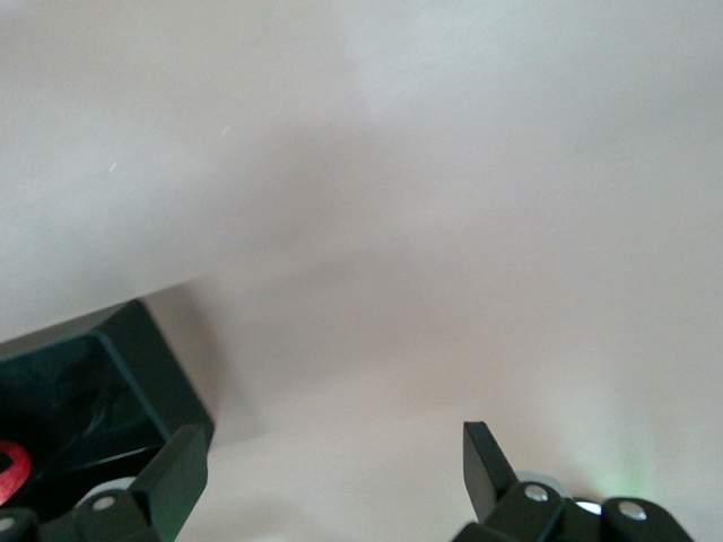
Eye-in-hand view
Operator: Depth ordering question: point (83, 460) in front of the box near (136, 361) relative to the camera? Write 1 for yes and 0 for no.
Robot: 0
